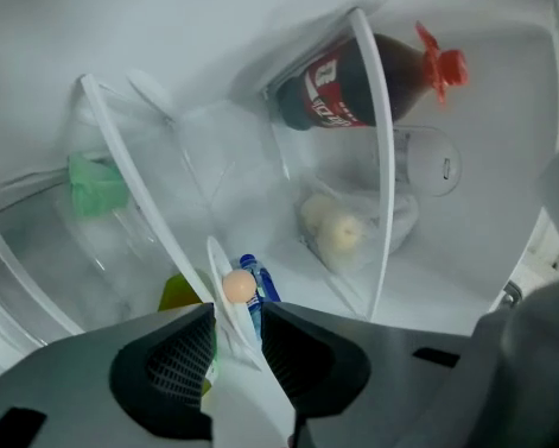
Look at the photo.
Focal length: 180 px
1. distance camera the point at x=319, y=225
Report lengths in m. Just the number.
0.382
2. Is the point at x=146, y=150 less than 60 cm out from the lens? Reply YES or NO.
YES.
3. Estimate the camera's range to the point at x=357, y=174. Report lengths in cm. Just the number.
45.0
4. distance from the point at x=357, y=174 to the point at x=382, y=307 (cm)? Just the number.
31.1
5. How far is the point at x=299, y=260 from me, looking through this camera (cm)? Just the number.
45.1
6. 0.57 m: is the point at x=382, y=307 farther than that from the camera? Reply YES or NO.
NO.
